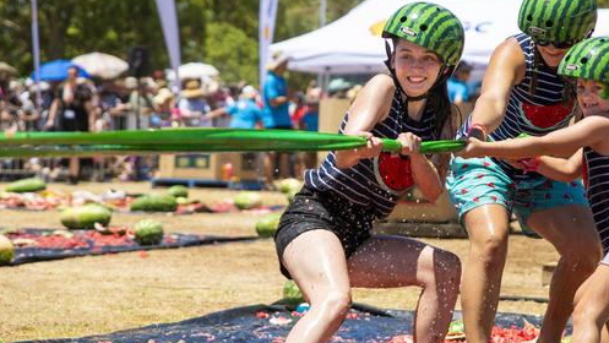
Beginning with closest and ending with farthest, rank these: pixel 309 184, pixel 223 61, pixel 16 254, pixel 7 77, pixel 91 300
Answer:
1. pixel 309 184
2. pixel 91 300
3. pixel 16 254
4. pixel 7 77
5. pixel 223 61

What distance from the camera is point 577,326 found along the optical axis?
5.25m

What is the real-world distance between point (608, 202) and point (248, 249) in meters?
7.85

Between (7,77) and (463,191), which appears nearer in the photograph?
(463,191)

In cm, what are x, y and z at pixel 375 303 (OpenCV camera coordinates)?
(53, 98, 904)

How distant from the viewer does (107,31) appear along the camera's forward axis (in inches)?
2138

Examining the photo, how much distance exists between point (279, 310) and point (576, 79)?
333 centimetres

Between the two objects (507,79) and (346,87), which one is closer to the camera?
(507,79)

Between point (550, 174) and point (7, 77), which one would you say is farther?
point (7, 77)

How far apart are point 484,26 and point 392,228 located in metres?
5.82

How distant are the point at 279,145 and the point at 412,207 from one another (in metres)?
9.27

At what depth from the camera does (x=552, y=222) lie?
5993 mm

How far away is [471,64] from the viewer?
20.0 m

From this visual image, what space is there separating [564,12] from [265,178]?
17480mm

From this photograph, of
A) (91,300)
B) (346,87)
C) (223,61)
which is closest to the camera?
(91,300)

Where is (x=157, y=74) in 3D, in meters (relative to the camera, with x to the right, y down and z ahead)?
(-3.87, -2.57, 31.93)

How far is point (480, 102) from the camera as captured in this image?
224 inches

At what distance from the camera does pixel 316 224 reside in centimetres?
510

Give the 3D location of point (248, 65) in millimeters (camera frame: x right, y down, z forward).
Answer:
(-3044, -5722, 65506)

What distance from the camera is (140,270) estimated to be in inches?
431

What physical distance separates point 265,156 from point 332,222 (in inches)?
712

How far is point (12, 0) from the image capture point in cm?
5341

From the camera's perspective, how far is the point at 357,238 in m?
5.23
